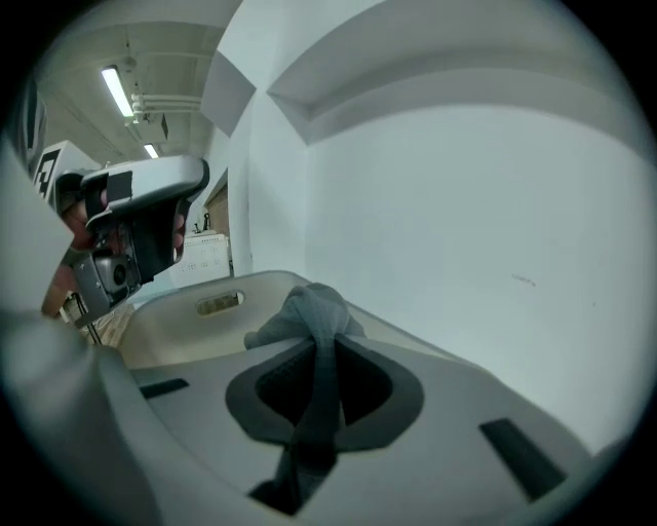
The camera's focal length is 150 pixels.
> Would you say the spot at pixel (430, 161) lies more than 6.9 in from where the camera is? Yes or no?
yes
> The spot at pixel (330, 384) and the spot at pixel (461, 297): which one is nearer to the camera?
spot at pixel (330, 384)
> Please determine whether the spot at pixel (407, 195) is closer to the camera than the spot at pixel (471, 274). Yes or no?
no
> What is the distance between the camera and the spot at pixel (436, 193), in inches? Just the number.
9.3
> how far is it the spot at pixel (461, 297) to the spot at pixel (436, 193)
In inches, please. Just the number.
7.8
